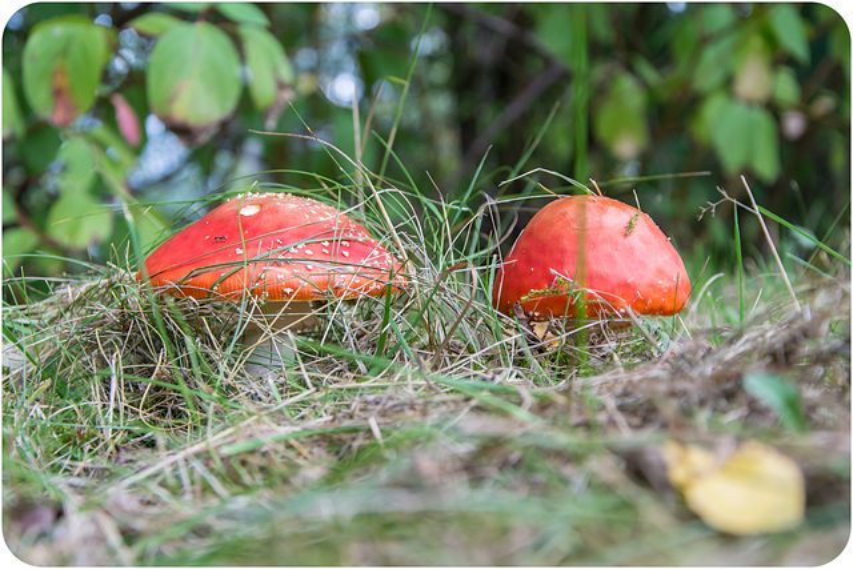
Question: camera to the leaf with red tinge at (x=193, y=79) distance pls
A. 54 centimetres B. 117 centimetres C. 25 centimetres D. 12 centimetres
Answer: A

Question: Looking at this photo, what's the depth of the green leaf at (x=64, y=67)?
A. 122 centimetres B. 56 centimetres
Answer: B

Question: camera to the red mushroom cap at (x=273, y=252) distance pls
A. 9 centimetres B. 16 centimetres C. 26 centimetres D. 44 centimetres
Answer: D

